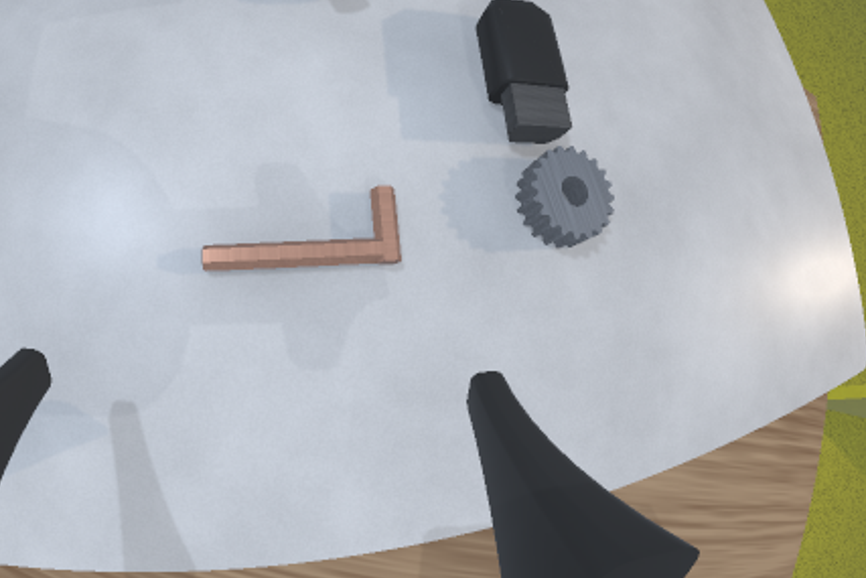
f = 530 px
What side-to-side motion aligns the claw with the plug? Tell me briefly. Best guess: 7 cm right.
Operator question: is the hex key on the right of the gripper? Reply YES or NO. YES
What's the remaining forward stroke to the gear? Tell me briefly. I'd say 6 cm.
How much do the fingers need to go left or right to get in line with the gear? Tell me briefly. My estimate is 9 cm right.
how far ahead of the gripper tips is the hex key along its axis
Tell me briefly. The hex key: 4 cm.
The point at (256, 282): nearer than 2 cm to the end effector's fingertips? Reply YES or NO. NO
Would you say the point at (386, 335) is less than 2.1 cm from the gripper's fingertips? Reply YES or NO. NO
